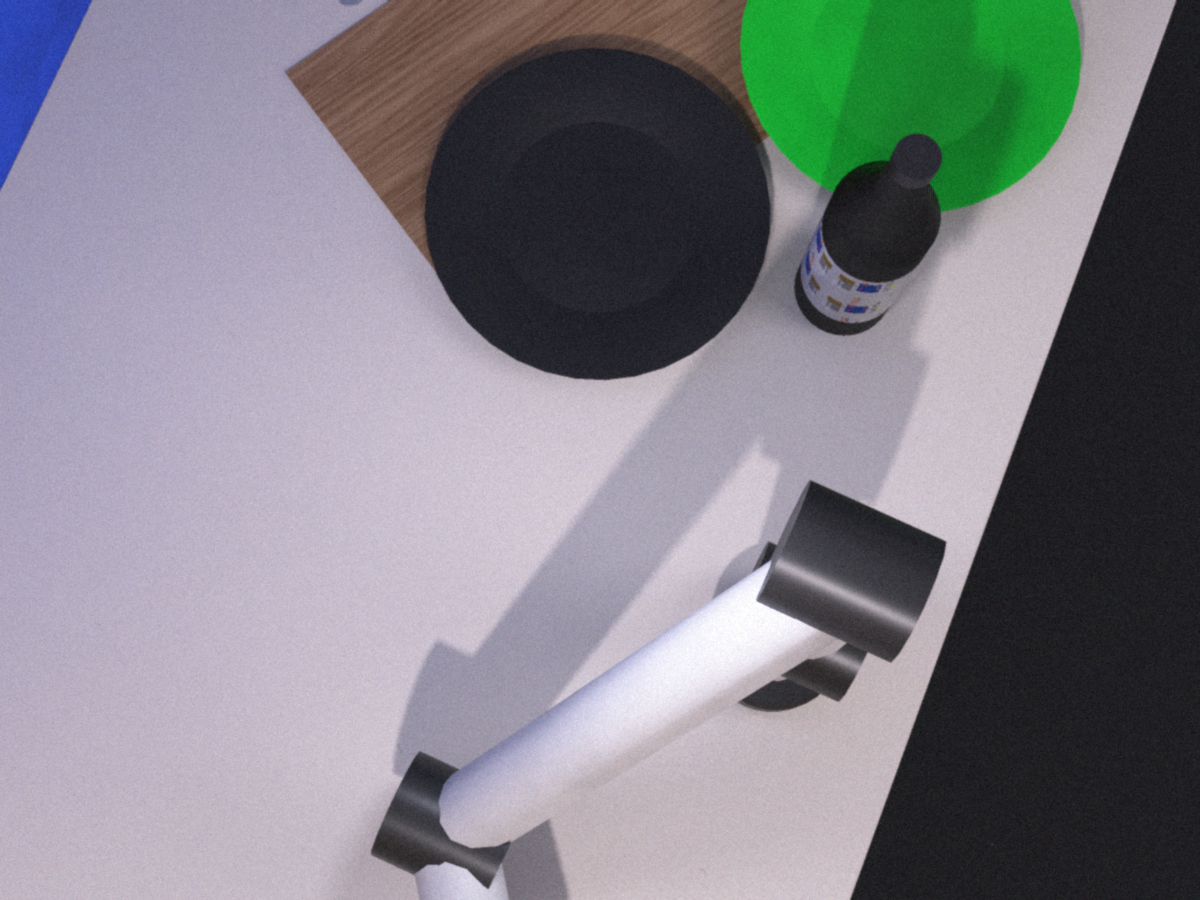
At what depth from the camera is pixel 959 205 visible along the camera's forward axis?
143.7 cm

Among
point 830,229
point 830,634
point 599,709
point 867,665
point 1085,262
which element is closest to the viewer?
point 830,634

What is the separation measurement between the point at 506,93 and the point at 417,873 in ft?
1.953

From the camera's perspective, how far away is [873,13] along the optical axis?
58.32 inches

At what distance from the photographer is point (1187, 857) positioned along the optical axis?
7.418 ft

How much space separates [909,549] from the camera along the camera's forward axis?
1032 mm

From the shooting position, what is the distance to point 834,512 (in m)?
1.036

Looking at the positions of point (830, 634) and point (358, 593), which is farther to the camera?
point (358, 593)

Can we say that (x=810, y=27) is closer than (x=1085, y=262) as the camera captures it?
Yes

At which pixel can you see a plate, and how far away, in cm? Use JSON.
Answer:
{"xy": [597, 214], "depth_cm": 144.5}

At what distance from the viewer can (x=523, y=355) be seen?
141.2cm

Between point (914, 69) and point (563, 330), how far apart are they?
350 millimetres

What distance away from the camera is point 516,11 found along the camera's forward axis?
4.851 ft

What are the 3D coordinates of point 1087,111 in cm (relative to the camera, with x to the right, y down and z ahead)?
(38.5, -26.7, 147.7)

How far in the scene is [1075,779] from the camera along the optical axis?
2.275 metres

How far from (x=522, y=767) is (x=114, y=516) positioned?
1.328ft

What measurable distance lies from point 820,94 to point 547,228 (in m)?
0.241

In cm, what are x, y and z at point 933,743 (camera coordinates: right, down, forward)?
(40.6, 35.7, 227.9)
